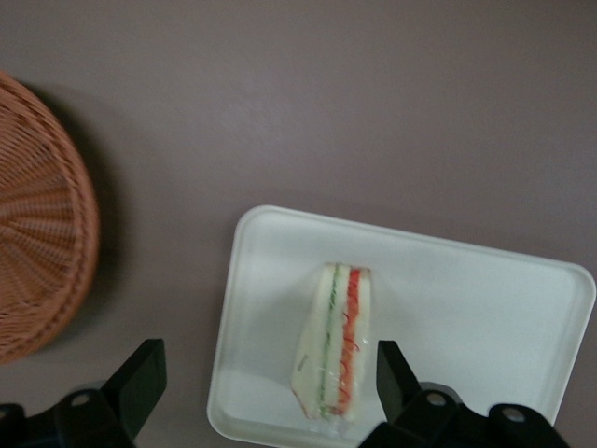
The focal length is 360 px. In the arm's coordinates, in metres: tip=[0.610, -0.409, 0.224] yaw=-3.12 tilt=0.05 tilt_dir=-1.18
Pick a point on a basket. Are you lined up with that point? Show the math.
Basket: at (38, 244)
Spot straight below the gripper: (291, 253)
Gap right in the picture ≈ -0.257 m
Gap up in the picture ≈ 0.016 m
Picture right, in the arm's axes = (cos(yaw), sin(yaw)) = (cos(-3.12), sin(-3.12)) = (-1.000, -0.022)
Picture up, in the arm's axes = (-sin(yaw), cos(yaw)) = (0.022, -1.000)
Move = gap right × picture right + gap up × picture up = -0.257 × (-1.000, -0.022) + 0.016 × (0.022, -1.000) = (0.257, -0.010) m
Goal = tip + move = (0.610, -0.409) + (0.257, -0.010) = (0.867, -0.419) m
Distance to move = √(0.257² + (-0.010)²) = 0.257 m
Lined up (within 0.02 m)? 0.257 ≥ 0.02, so no
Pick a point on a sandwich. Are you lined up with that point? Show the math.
Sandwich: at (338, 343)
Spot straight below the gripper: (291, 253)
Gap right in the picture ≈ 0.042 m
Gap up in the picture ≈ -0.071 m
Picture right, in the arm's axes = (cos(yaw), sin(yaw)) = (cos(-3.12), sin(-3.12)) = (-1.000, -0.022)
Picture up, in the arm's axes = (-sin(yaw), cos(yaw)) = (0.022, -1.000)
Move = gap right × picture right + gap up × picture up = 0.042 × (-1.000, -0.022) + (-0.071) × (0.022, -1.000) = (-0.044, 0.070) m
Goal = tip + move = (0.610, -0.409) + (-0.044, 0.070) = (0.566, -0.339) m
Distance to move = √((-0.044)² + 0.070²) = 0.083 m
Lined up (within 0.02 m)? 0.083 ≥ 0.02, so no
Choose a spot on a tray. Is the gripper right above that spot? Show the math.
Tray: at (484, 307)
Spot straight below the gripper: (291, 253)
Gap right in the picture ≈ 0.204 m
Gap up in the picture ≈ -0.059 m
Picture right, in the arm's axes = (cos(yaw), sin(yaw)) = (cos(-3.12), sin(-3.12)) = (-1.000, -0.022)
Picture up, in the arm's axes = (-sin(yaw), cos(yaw)) = (0.022, -1.000)
Move = gap right × picture right + gap up × picture up = 0.204 × (-1.000, -0.022) + (-0.059) × (0.022, -1.000) = (-0.205, 0.055) m
Goal = tip + move = (0.610, -0.409) + (-0.205, 0.055) = (0.405, -0.354) m
Distance to move = √((-0.205)² + 0.055²) = 0.212 m
Lined up (within 0.02 m)? 0.212 ≥ 0.02, so no
